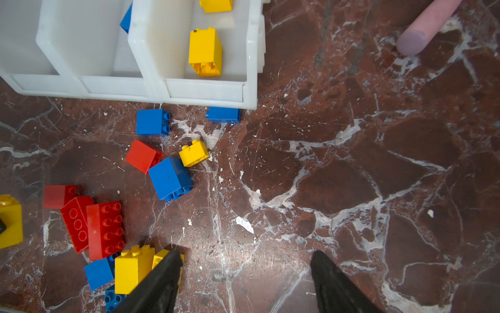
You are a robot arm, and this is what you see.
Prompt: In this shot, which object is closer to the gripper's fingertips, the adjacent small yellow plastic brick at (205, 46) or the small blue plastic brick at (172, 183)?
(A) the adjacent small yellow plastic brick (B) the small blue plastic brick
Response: (B)

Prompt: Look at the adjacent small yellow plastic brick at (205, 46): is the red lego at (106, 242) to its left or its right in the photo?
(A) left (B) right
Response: (A)

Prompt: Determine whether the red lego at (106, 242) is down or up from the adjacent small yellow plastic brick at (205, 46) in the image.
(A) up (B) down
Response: (B)

